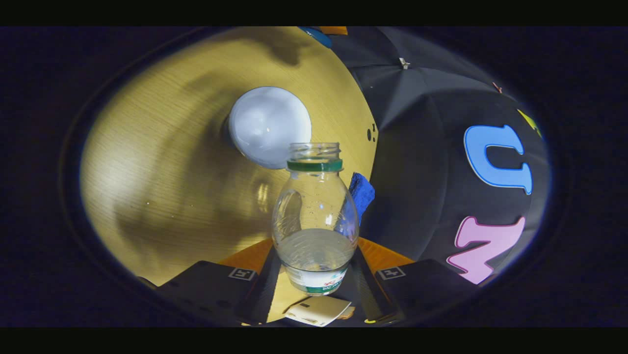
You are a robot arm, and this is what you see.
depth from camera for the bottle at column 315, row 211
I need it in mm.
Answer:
Looks like 93 millimetres.
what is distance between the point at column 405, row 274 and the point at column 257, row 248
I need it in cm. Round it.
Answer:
Roughly 11 centimetres.
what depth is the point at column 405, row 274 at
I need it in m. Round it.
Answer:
It's 0.07 metres away.
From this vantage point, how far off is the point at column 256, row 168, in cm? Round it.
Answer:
Approximately 15 centimetres.
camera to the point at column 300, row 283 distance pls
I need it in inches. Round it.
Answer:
Its depth is about 5 inches.
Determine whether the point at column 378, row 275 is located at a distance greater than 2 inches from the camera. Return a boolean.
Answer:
True
